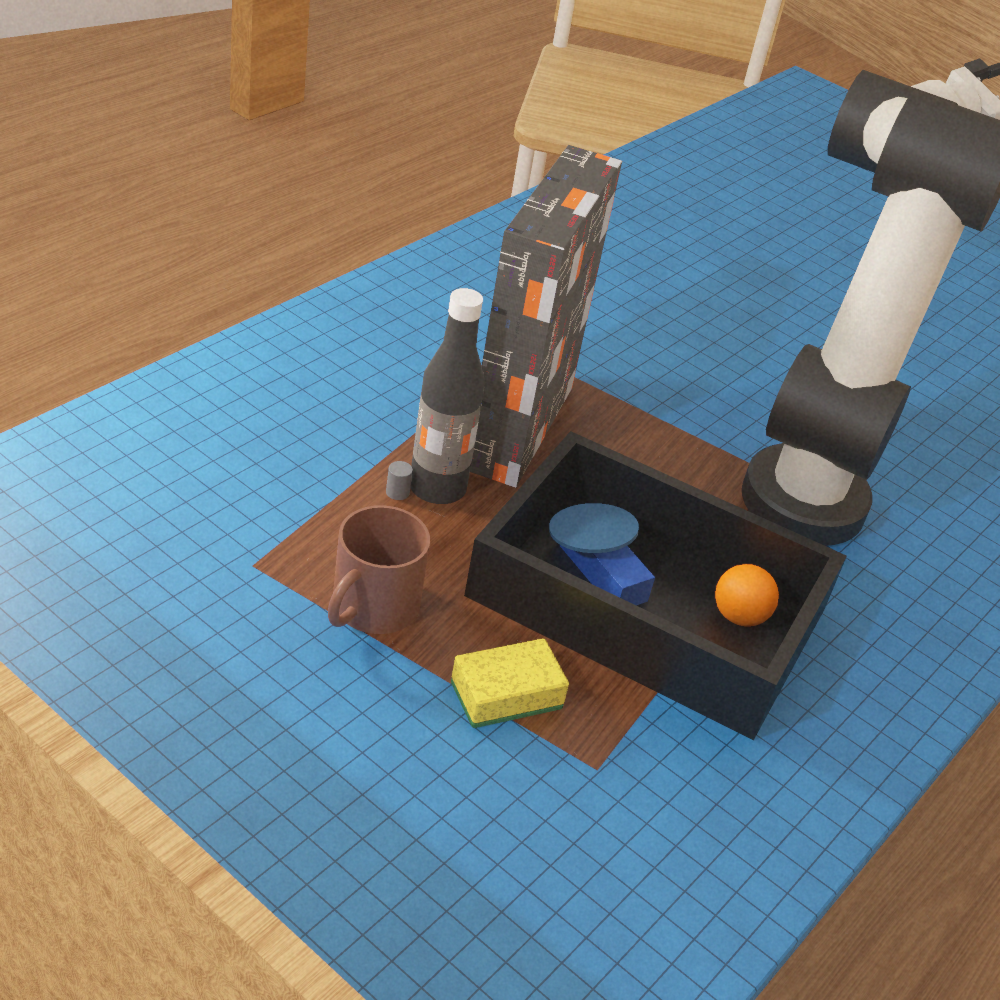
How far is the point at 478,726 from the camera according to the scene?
124.3 centimetres

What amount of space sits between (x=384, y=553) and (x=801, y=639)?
0.392 metres

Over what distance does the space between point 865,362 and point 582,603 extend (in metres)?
0.379

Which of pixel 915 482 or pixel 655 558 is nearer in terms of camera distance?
pixel 655 558

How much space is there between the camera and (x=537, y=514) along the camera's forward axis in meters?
1.424

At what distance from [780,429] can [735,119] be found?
37.22 inches

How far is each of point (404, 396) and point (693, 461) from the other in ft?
1.068

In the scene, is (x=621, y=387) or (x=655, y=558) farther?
(x=621, y=387)

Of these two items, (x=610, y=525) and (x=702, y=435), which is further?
(x=702, y=435)

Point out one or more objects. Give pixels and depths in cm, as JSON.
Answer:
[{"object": "bottle", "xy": [450, 406], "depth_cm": 137.3}, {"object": "sponge", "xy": [509, 682], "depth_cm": 124.2}]

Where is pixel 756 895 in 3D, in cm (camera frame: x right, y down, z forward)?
(20.7, 31.9, 115.7)

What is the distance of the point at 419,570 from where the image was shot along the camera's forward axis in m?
1.282

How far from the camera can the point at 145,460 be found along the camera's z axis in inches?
56.75

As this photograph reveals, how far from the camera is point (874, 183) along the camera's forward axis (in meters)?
1.383

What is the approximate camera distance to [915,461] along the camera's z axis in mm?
1627

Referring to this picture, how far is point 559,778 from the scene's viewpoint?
1.217m

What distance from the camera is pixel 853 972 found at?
6.130 feet

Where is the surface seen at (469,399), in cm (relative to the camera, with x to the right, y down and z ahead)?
(-2.9, -9.6, 137.3)
